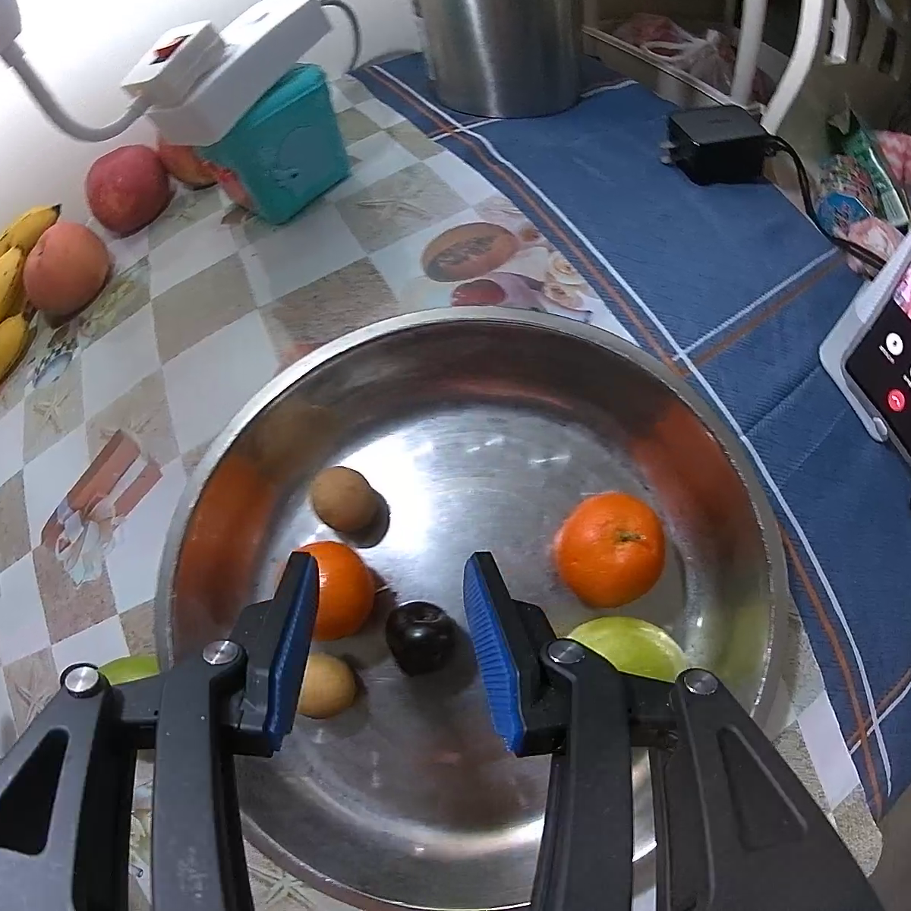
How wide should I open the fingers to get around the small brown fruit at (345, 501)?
28 millimetres

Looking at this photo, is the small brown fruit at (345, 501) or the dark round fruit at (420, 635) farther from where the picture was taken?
The small brown fruit

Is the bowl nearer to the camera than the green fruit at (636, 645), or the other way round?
The green fruit

